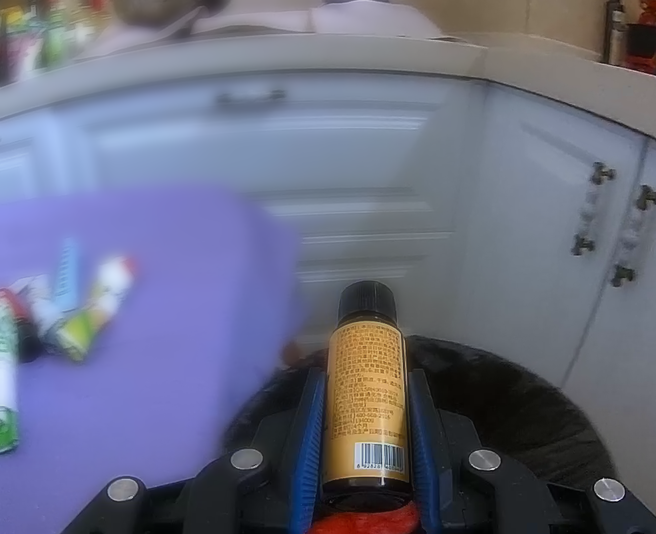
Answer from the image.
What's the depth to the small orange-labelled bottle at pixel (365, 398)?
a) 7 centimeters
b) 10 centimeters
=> b) 10 centimeters
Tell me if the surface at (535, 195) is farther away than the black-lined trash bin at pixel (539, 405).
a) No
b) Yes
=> b) Yes
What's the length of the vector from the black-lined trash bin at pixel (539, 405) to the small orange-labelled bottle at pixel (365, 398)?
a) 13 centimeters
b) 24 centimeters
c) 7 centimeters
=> b) 24 centimeters
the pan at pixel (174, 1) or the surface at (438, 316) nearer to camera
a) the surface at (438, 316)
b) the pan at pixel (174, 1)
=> b) the pan at pixel (174, 1)
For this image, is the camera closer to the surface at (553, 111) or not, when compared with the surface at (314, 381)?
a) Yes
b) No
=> b) No
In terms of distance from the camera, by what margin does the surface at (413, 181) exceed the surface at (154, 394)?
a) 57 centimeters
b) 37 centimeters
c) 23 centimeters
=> a) 57 centimeters
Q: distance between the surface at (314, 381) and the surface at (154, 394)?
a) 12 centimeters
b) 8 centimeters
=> a) 12 centimeters
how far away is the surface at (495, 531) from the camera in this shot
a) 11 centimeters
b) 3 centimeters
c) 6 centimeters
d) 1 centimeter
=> c) 6 centimeters
